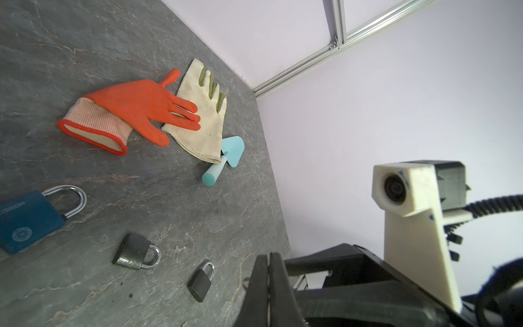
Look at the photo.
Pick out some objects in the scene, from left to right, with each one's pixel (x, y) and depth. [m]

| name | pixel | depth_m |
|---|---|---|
| dark gray padlock | [131, 253] | 0.214 |
| orange glove | [136, 102] | 0.257 |
| cream fabric glove | [197, 86] | 0.426 |
| dark gray padlock | [198, 286] | 0.276 |
| light blue trowel | [233, 148] | 0.474 |

